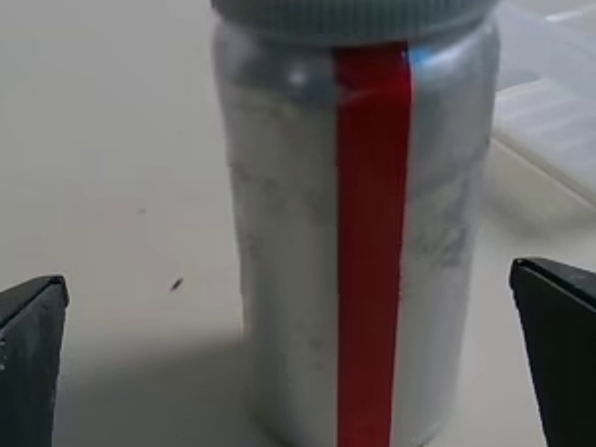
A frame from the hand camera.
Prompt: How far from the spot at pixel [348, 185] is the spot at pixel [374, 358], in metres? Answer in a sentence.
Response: The actual distance between the spot at pixel [374, 358] and the spot at pixel [348, 185] is close to 0.044 m.

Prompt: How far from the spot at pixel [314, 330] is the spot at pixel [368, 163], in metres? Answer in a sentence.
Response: The actual distance between the spot at pixel [368, 163] and the spot at pixel [314, 330] is close to 0.041 m.

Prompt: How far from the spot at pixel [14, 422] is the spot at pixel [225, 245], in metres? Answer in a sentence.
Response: The actual distance between the spot at pixel [225, 245] and the spot at pixel [14, 422] is close to 0.157 m.

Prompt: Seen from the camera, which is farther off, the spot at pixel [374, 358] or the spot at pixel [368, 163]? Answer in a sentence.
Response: Comparing how far the spot at pixel [374, 358] and the spot at pixel [368, 163] are from the camera, the farther is the spot at pixel [374, 358].

